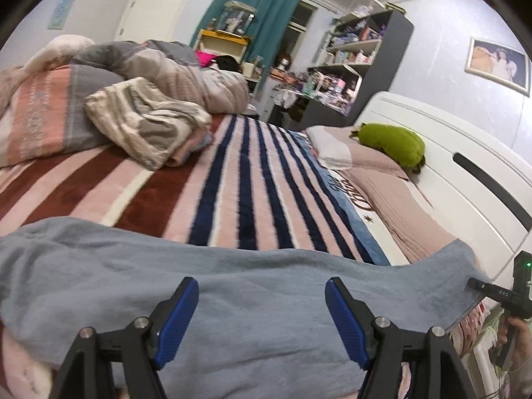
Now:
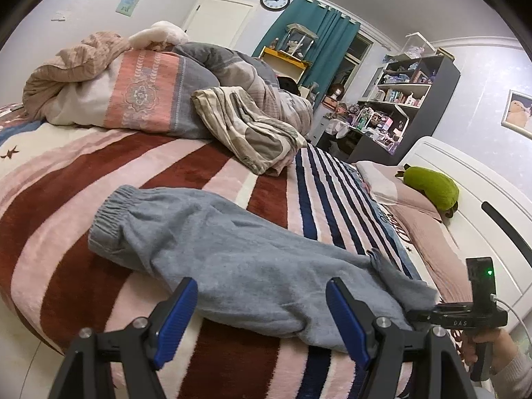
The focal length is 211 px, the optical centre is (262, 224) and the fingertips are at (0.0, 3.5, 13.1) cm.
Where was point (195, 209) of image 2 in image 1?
[19, 253]
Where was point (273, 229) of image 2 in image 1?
[134, 243]
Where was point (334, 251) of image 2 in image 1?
[219, 256]
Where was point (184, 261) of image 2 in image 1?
[10, 310]
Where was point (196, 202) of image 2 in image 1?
[19, 245]
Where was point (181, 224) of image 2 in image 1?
[10, 272]
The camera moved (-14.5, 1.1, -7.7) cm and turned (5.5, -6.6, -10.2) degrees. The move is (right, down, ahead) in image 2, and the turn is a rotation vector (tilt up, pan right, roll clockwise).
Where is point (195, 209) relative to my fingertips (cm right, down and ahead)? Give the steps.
Match in image 1: (19, 253)
Lens distortion: too large to triangulate
Depth by eye: about 18.5 cm
Right of the camera: about -6.1 cm
Down from the camera: about -1.4 cm
From the fingertips = (right, down, depth) - fingertips = (-6.1, -1.4, 18.5) - (0.0, 3.5, 13.1) = (-6.1, -4.9, 5.4) cm
Between the fingers? no
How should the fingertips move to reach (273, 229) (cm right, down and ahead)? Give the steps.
Match in image 1: (134, 243)
Lens distortion: too large to triangulate
Depth by eye: about 29.4 cm
Right of the camera = (x - centre x) * depth / focal length = (273 - 262) * 29.4 / 211 = 1.5 cm
Down from the camera = (y - centre y) * depth / focal length = (229 - 224) * 29.4 / 211 = 0.7 cm
From the fingertips = (right, down, depth) - fingertips = (1.5, 0.7, 29.4) - (0.0, 3.5, 13.1) = (1.5, -2.8, 16.3) cm
Between the fingers? no
